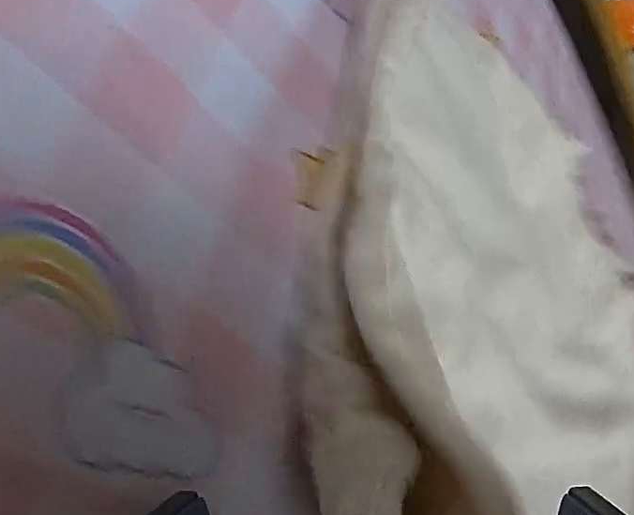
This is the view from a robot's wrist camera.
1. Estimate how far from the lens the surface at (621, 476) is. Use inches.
17.2 inches
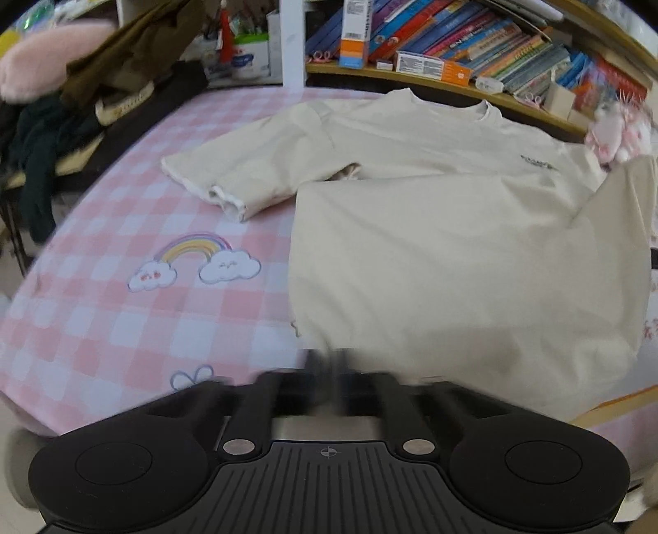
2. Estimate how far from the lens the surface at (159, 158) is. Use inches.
12.3 inches
